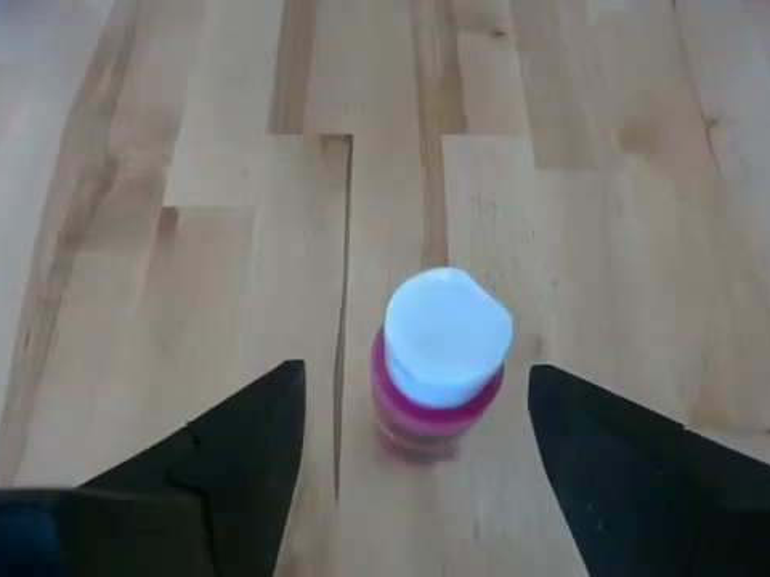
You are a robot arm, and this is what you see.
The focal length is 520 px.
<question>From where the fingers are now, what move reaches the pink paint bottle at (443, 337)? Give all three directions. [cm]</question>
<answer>0.5 cm to the right, 1.0 cm up and 0.1 cm forward, gripper frame.</answer>
